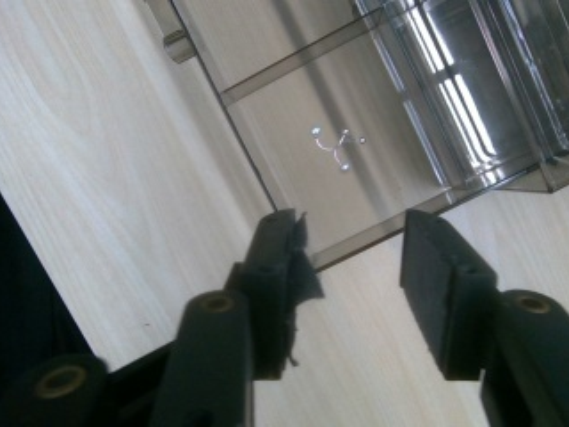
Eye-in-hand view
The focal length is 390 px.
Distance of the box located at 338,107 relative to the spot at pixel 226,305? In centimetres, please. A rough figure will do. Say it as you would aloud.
seventeen centimetres
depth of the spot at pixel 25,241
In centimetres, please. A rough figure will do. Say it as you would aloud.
thirty-two centimetres
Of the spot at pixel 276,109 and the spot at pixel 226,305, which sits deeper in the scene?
the spot at pixel 276,109
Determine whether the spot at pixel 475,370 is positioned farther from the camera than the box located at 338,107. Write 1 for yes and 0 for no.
0
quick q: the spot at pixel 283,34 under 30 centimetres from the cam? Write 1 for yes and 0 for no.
1
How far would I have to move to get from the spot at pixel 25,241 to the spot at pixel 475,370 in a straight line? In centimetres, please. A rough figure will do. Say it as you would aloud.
thirty-five centimetres
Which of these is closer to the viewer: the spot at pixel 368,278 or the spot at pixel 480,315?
the spot at pixel 480,315
